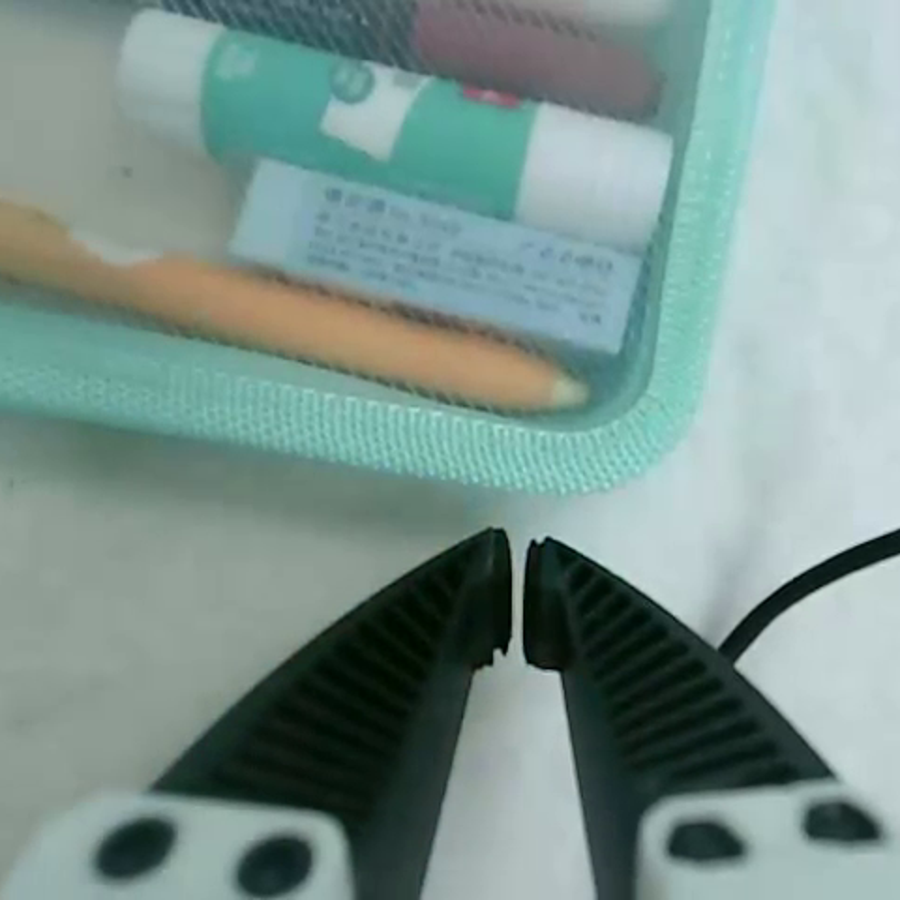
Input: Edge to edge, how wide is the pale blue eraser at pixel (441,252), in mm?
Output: roughly 21 mm
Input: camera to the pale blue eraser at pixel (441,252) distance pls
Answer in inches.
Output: Maybe 6.5 in.
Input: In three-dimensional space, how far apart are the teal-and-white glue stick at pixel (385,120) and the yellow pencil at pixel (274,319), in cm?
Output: approx 4.3 cm
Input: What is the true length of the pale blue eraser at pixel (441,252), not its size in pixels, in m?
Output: Approximately 0.076 m.
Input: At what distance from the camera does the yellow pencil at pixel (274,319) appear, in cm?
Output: The camera is 15.9 cm from the yellow pencil at pixel (274,319).
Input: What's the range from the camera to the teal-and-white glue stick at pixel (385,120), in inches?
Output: I'd say 6.3 in.
